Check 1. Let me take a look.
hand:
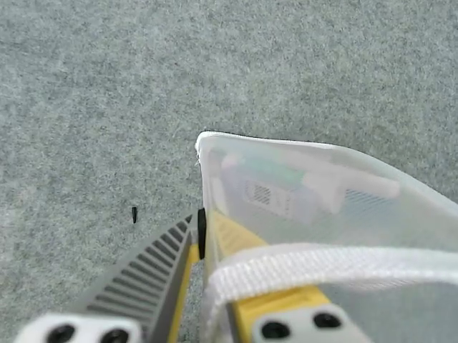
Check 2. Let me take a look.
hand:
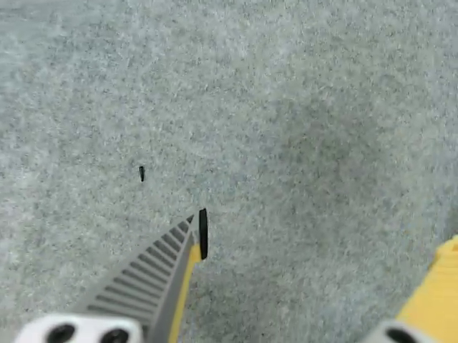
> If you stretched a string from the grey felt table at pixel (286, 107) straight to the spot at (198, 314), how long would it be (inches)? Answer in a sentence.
The direct distance between the grey felt table at pixel (286, 107) and the spot at (198, 314) works out to 8.1 inches.
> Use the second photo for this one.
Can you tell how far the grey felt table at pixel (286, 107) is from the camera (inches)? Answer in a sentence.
The estimated depth of the grey felt table at pixel (286, 107) from the camera is 12.0 inches.
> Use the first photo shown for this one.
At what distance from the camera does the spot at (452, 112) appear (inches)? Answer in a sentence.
The camera is separated from the spot at (452, 112) by 13.0 inches.
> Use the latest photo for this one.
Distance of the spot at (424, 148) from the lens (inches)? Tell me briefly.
The camera depth at the spot at (424, 148) is 13.4 inches.
